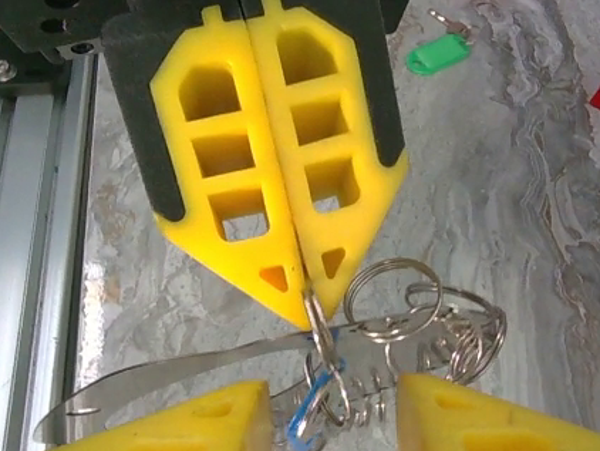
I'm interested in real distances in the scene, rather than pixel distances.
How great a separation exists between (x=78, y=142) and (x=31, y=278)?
3.38 inches

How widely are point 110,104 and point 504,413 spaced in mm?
321

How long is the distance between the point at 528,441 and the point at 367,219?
0.170 feet

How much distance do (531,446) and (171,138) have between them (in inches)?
3.01

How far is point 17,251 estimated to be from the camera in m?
0.299

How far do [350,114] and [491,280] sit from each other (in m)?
0.218

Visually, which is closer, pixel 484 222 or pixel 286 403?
pixel 286 403

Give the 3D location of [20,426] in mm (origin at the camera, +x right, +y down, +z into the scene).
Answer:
(-126, 90, 261)

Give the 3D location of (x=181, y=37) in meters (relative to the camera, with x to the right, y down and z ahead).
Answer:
(-0.022, -0.035, 0.102)

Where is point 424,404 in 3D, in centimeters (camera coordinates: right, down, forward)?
(1.8, 2.5, 7.9)

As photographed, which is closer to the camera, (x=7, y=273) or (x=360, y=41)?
(x=360, y=41)

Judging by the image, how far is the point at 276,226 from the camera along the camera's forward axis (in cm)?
10.8

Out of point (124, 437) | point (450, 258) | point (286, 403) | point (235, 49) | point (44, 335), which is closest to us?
point (124, 437)

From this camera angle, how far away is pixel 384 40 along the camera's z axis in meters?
0.106

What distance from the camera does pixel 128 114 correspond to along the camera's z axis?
0.335ft

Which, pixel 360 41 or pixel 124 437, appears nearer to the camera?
pixel 124 437

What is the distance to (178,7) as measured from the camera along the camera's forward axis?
0.338 ft

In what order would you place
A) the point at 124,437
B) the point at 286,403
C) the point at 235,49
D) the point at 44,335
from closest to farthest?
the point at 124,437
the point at 235,49
the point at 286,403
the point at 44,335

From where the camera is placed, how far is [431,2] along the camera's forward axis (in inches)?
15.55

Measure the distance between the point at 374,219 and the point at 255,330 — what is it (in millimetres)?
182

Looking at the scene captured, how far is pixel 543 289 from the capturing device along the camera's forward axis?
0.967ft

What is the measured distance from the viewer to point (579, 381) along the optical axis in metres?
0.273

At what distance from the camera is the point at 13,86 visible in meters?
0.339
